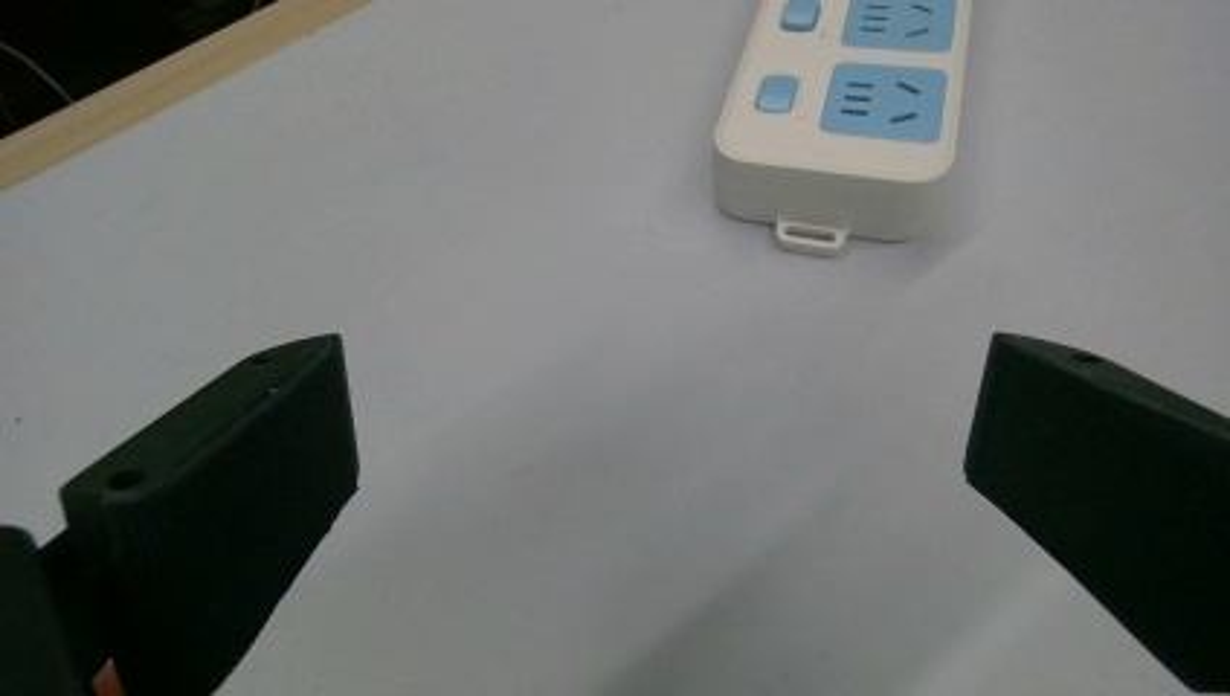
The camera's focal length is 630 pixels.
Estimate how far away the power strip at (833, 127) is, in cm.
18.5
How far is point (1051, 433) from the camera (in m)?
0.08
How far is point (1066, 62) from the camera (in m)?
0.23
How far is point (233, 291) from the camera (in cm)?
23.9
